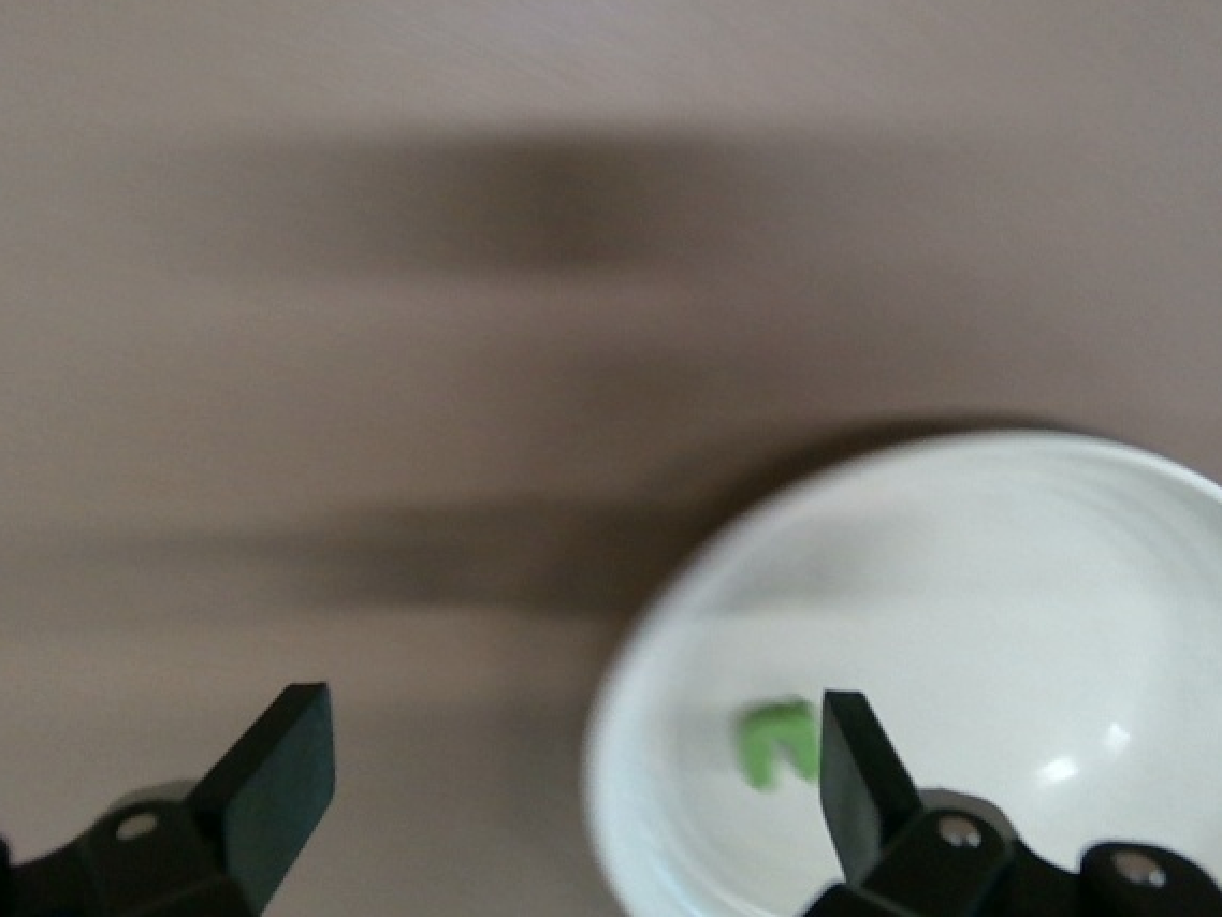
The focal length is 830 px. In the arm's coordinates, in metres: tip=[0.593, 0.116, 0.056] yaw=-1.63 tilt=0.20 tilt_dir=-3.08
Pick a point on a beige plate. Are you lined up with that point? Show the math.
Beige plate: pixel (1150, 593)
Where the gripper would land: (590, 559)
Error right in the picture: about 0.152 m
Error up in the picture: about -0.011 m
Picture right, in the arm's axes = (cos(yaw), sin(yaw)) = (cos(-1.63), sin(-1.63)) = (-0.059, -0.998)
Picture up, in the arm's axes = (-sin(yaw), cos(yaw)) = (0.998, -0.059)
Move = error right * picture right + error up * picture up = 0.152 * (-0.059, -0.998) + (-0.011) * (0.998, -0.059) = (-0.020, -0.151) m
Goal = tip + move = (0.593, 0.116) + (-0.020, -0.151) = (0.573, -0.035) m
Length of the move = sqrt((-0.020)^2 + (-0.151)^2) = 0.152 m
Lined up (within 0.02 m)? 0.152 >= 0.02, so no
